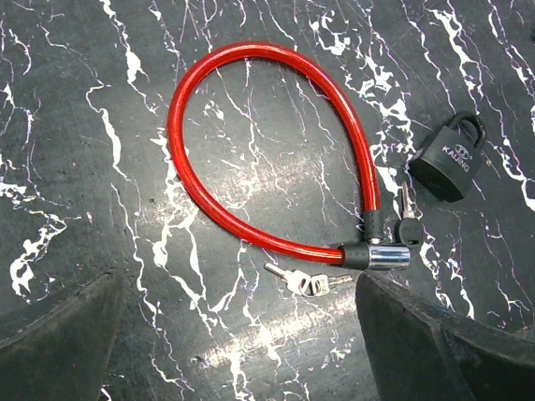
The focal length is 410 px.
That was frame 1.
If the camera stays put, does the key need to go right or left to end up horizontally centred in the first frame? Left.
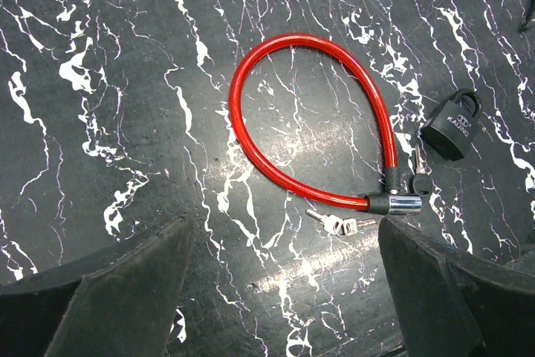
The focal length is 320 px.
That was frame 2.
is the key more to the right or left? Right.
